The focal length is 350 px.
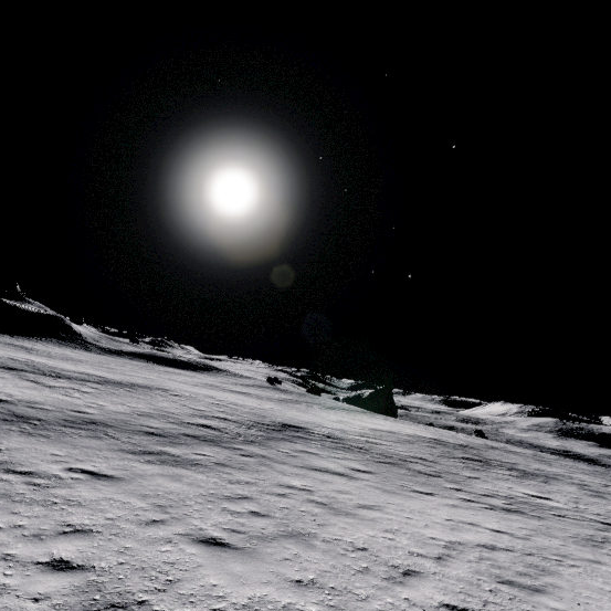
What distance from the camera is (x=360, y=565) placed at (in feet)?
21.5

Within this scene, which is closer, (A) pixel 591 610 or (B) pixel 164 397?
(A) pixel 591 610

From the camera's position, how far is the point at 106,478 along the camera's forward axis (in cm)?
830

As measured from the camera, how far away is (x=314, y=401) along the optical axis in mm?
55253

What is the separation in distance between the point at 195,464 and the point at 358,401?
219ft

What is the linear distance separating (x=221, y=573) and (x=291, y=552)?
1587 mm

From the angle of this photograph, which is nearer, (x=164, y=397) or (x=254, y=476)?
(x=254, y=476)

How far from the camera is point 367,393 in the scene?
74761 mm

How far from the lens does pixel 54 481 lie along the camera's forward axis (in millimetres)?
7551

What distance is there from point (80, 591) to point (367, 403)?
236 ft

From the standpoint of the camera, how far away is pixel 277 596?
5.05 metres

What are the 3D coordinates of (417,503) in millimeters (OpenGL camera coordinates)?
(3677, -6611, -11907)

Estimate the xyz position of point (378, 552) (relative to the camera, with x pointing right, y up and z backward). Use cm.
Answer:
(146, -504, -726)

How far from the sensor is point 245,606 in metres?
4.68

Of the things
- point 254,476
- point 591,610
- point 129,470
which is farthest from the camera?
point 254,476

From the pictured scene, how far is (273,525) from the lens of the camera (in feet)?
24.8

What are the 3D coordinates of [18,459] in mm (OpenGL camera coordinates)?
(-6962, -3762, -8442)

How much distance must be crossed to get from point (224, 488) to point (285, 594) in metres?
4.64

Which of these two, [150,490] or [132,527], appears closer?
[132,527]

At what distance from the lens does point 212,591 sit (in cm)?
483

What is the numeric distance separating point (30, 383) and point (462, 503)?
22.1 metres

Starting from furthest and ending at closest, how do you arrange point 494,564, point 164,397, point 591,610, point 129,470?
point 164,397 > point 129,470 > point 494,564 > point 591,610

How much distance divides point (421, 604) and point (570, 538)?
363 inches
